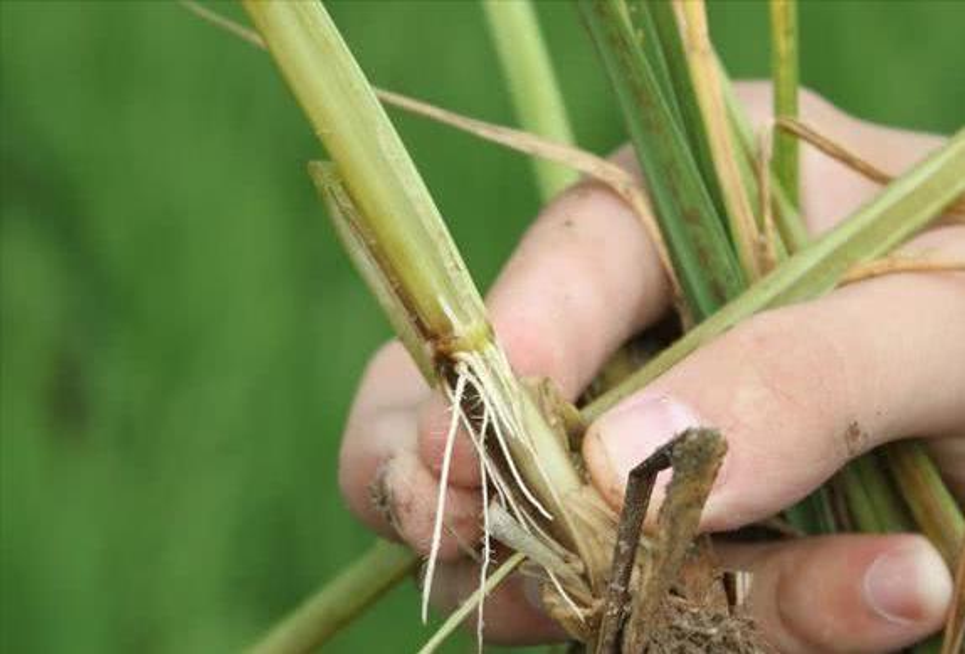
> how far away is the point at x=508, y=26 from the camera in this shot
Approximately 605 millimeters.
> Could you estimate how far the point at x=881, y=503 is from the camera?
Approximately 570 millimeters.
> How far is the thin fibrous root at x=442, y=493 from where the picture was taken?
Approximately 489 millimeters.
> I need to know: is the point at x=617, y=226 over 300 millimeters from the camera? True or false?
True.
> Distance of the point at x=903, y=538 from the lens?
Approximately 558 millimeters.
